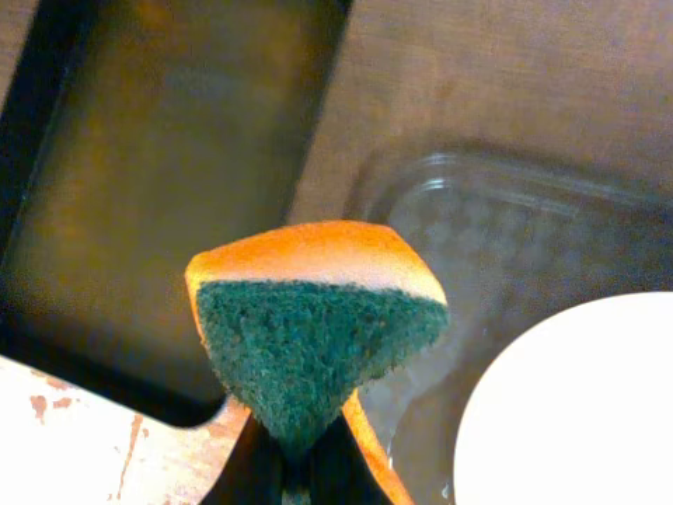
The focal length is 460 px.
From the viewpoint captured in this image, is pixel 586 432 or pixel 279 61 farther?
pixel 279 61

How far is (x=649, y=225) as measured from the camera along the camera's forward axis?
0.262 meters

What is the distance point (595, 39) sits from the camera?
27.6cm

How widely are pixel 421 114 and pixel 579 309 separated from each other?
140mm

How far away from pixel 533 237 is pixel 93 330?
27.3 cm

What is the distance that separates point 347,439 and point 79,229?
278mm

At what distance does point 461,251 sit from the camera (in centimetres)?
26.8

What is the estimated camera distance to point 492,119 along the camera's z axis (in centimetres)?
27.6

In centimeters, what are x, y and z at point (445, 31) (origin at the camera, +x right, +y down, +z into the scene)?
(6.6, -13.5, 28.4)

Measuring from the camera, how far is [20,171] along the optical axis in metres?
0.277

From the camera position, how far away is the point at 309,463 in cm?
6.4

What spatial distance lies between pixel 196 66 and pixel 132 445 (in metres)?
0.245

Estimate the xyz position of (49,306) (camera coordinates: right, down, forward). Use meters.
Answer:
(-0.188, 0.035, 0.283)

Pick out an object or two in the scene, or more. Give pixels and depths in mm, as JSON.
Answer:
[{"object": "plate", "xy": [610, 407], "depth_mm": 249}, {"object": "sponge", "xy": [314, 330], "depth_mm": 67}]

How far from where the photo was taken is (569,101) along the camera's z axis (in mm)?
274

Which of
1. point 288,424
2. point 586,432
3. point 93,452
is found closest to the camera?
point 288,424

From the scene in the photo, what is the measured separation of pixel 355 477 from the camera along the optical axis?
0.061 meters

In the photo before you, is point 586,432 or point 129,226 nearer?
point 586,432
